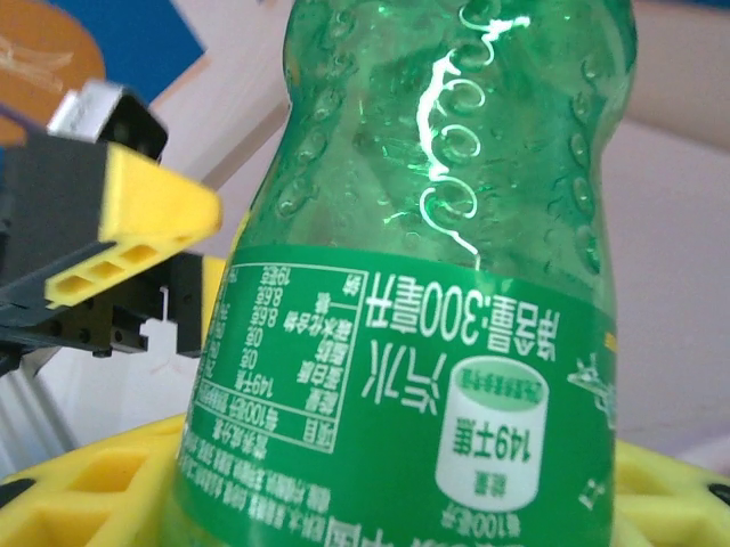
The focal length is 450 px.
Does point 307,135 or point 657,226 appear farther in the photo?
point 657,226

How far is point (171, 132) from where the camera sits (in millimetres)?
631

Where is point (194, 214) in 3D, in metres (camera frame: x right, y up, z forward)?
(-0.058, 0.020, 0.154)

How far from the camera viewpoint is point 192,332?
0.844ft

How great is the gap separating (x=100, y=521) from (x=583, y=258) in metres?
0.074

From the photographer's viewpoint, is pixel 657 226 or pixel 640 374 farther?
pixel 657 226

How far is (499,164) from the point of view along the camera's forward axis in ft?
0.216

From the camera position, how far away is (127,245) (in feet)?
0.469

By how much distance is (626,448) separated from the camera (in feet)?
0.240

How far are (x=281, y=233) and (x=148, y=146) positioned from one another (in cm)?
21.6

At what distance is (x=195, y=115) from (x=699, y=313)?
2.148 feet

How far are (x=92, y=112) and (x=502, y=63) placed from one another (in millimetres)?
218

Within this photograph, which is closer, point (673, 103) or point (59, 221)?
point (59, 221)

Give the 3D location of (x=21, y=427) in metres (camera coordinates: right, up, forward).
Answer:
(-0.433, -0.196, 0.562)

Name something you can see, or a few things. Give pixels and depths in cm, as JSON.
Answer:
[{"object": "green bottle", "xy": [432, 296], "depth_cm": 5.5}]

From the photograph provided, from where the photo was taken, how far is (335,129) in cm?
7.2

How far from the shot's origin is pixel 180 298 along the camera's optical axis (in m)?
0.264

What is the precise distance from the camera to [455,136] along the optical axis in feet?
0.219
